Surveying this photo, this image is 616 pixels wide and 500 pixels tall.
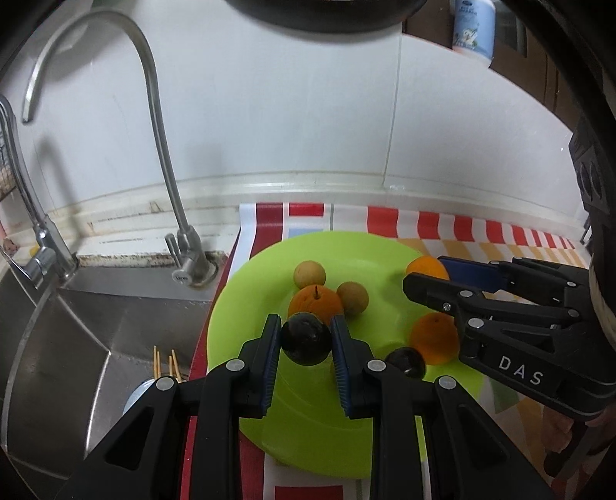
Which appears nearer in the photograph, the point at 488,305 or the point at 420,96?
the point at 488,305

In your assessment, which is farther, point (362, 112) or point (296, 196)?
point (296, 196)

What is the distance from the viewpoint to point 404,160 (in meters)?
0.257

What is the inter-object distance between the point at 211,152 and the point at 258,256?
5.72 inches

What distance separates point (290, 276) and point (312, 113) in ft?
0.573

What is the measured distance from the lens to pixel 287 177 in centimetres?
27.1

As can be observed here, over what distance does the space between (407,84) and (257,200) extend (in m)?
0.228

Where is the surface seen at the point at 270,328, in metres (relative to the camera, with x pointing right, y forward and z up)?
(-0.016, 0.102, -0.030)

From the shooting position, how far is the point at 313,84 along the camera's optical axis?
19.7 centimetres

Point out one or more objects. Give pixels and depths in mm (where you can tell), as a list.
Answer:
- short stem (316, 292): 160 mm
- steel sink (69, 346)
- dark round fruit (305, 343): 102 mm
- curved tap (161, 127): 137 mm
- green plate (308, 419): 123 mm

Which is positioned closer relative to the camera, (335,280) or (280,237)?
(335,280)

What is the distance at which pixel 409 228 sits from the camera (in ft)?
0.931

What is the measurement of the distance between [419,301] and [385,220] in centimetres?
17.2

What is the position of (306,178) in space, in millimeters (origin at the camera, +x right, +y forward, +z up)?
(1, 273, 100)

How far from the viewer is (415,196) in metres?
0.276

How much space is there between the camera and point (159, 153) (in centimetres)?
14.9

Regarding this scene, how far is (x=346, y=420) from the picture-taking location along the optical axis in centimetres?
12.4

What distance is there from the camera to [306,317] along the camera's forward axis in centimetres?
11.0
